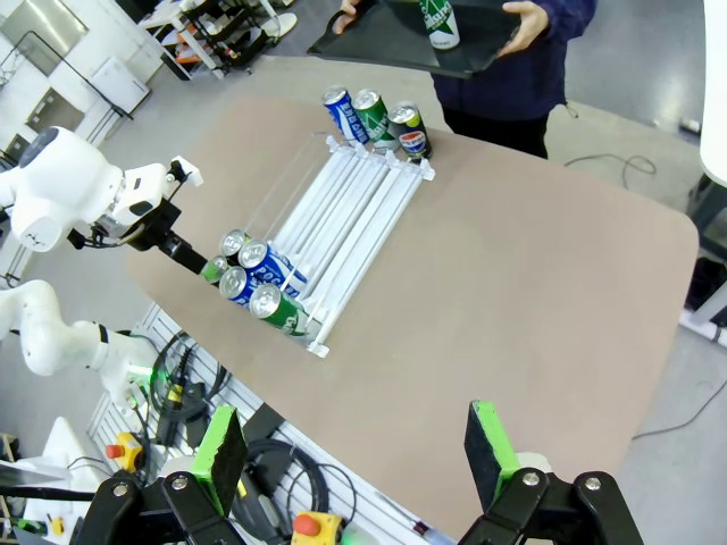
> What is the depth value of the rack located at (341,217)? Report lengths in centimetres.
75.0cm.
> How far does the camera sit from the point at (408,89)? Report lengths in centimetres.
211.9cm.
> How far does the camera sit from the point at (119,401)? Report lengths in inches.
35.7in.
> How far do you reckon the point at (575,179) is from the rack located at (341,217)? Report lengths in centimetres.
42.0cm.
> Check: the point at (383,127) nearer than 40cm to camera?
Nope.
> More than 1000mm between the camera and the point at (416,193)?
Nope.
